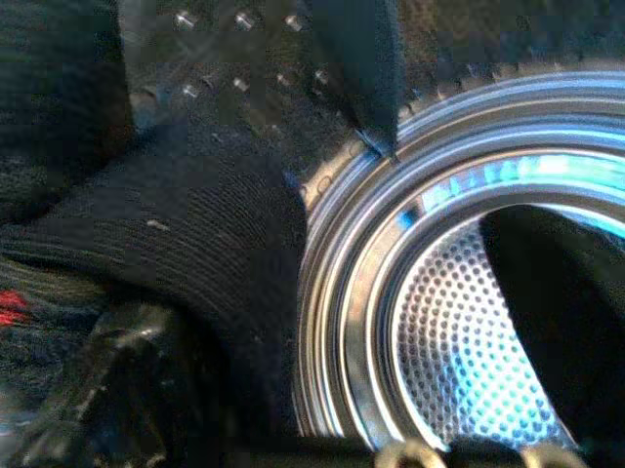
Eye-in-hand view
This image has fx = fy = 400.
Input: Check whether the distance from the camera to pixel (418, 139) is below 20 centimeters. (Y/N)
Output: N
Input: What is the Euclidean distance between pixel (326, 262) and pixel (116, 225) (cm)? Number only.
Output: 41.2
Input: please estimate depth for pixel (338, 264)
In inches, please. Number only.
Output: 18.7
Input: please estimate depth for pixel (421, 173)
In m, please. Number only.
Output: 0.475
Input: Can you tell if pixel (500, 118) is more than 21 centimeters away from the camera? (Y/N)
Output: Y
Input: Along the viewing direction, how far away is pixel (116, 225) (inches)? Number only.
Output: 2.5
